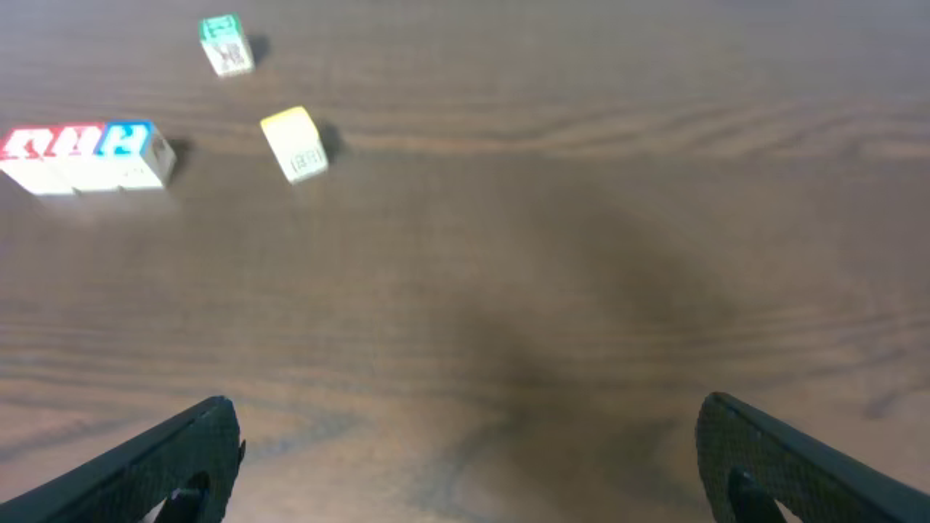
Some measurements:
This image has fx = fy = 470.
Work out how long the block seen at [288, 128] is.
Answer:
Somewhere around 0.043 m.
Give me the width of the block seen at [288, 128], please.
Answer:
Somewhere near 0.030 m.
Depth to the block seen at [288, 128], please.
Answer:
Estimated at 0.302 m.
